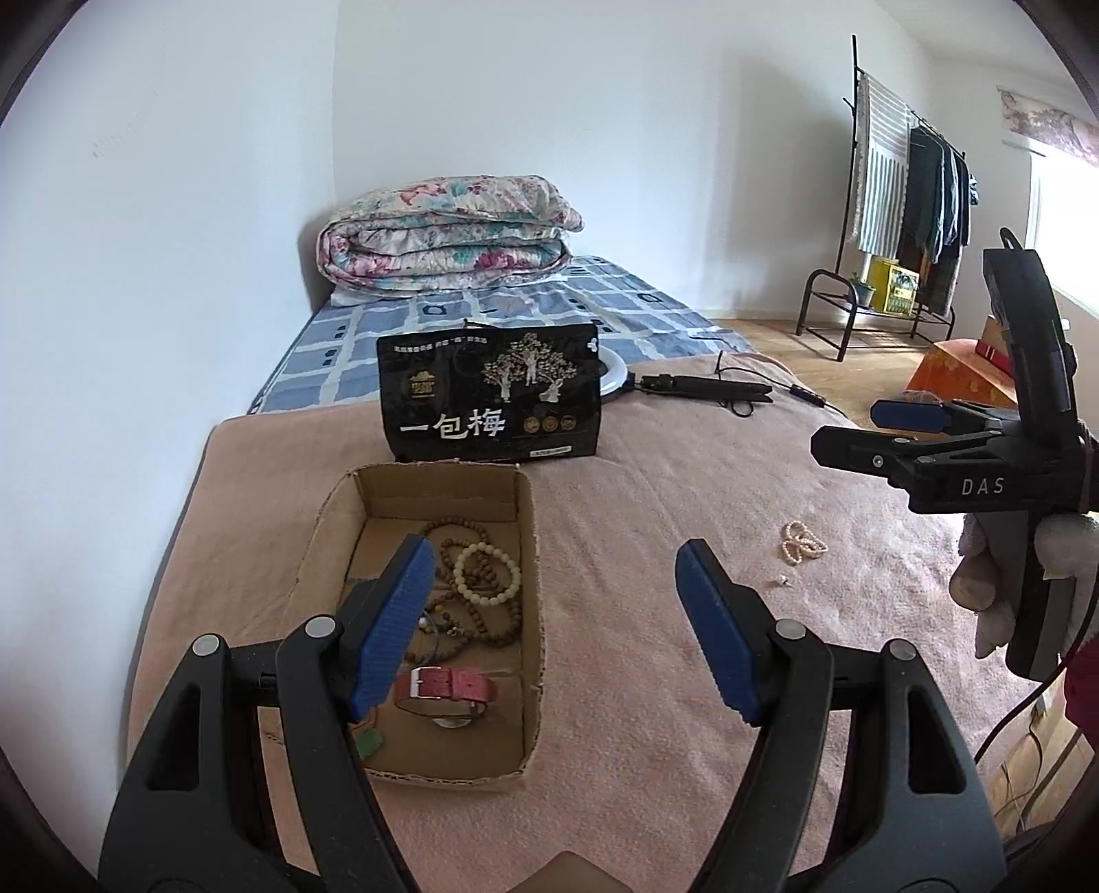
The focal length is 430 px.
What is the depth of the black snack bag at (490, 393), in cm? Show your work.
True span ~ 23.6 cm
Opposite edges: (379, 396), (600, 392)
Span in pixels = sqrt((600 - 379)**2 + (396 - 392)**2) = 221 px
Depth = focal length * true span / span in pixels = 430 * 23.6 / 221 = 45.9 cm
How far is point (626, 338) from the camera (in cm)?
84.1
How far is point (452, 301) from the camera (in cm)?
104.4
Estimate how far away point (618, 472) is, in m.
0.465
